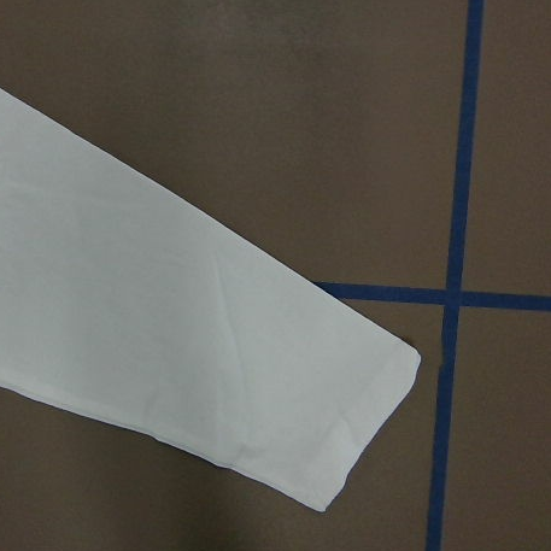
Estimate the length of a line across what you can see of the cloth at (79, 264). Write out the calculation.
True size ≈ 16.6 cm
Edge pixels: (9, 388), (133, 170)
Size in pixels = √((133 - 9)² + (388 - 170)²) = 251 px
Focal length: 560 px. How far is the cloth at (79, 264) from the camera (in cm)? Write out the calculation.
Depth = focal length · true size / size in pixels = 560 · 16.6 / 251 = 37.0 cm
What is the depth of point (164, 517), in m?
0.371
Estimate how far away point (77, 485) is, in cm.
37.1
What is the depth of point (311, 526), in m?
0.370
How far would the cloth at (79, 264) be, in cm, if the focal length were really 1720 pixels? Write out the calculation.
Depth = focal length · true size / size in pixels = 1720 · 16.6 / 251 = 113.8 cm
